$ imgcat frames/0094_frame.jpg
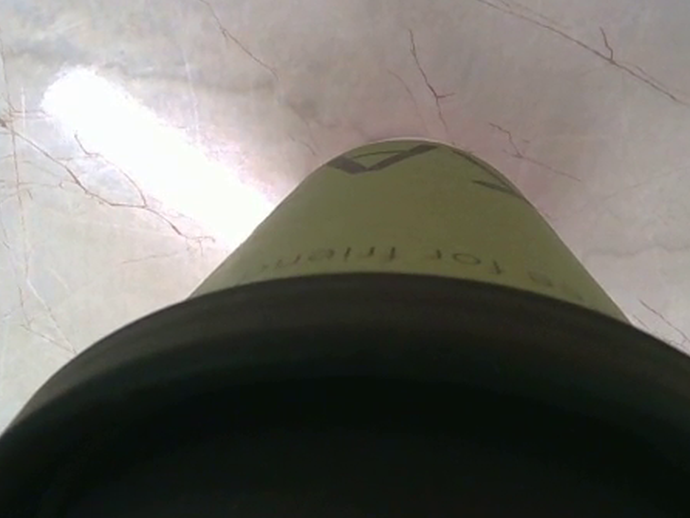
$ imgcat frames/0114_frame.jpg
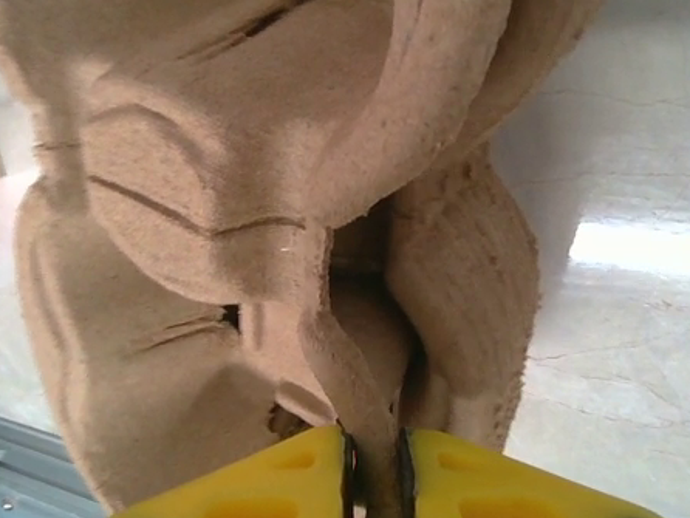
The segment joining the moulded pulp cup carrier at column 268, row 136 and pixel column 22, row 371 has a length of 33.4 cm.
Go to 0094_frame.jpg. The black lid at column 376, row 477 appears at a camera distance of 5.1 cm.
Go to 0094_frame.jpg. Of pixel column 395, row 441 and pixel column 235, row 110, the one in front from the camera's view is pixel column 395, row 441.
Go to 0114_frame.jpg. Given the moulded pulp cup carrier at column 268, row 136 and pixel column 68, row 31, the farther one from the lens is pixel column 68, row 31.
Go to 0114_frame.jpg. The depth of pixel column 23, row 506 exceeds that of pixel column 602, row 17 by 30.1 cm.
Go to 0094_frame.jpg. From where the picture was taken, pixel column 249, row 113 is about 14.6 cm away.
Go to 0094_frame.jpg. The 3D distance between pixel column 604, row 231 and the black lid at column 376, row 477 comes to 11.9 cm.
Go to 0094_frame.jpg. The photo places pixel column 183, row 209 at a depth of 15.9 cm.
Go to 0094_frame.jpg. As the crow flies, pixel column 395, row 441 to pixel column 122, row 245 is 13.1 cm.
